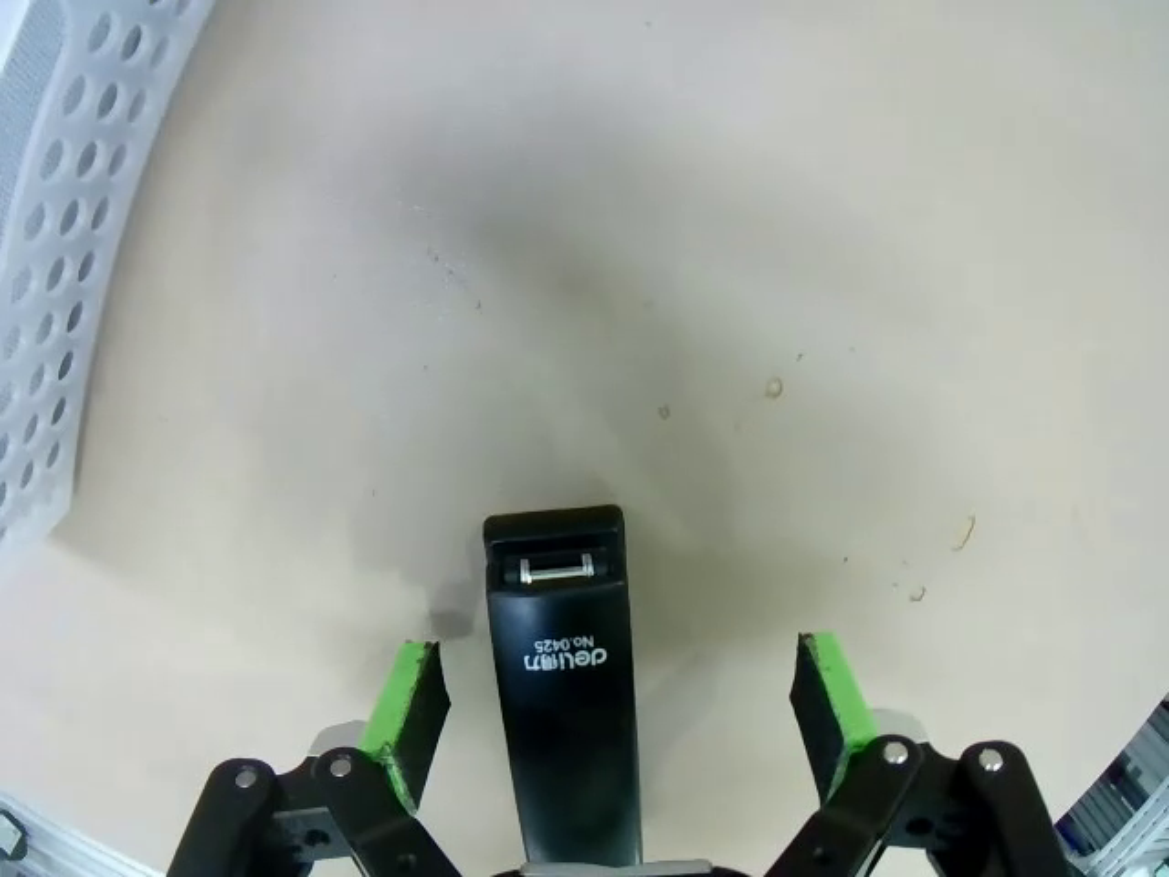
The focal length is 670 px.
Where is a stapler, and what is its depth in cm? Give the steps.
Pixel: (561, 695)
Opposite edges: (499, 694), (632, 684)
Apparent size = sqrt((632 - 499)**2 + (694 - 684)**2) = 133 px
Physical size ~ 2.4 cm
Depth = focal length * physical size / apparent size = 670 * 2.4 / 133 = 12.1 cm
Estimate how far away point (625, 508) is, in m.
0.138
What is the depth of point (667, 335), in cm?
12.6
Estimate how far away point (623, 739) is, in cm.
12.1
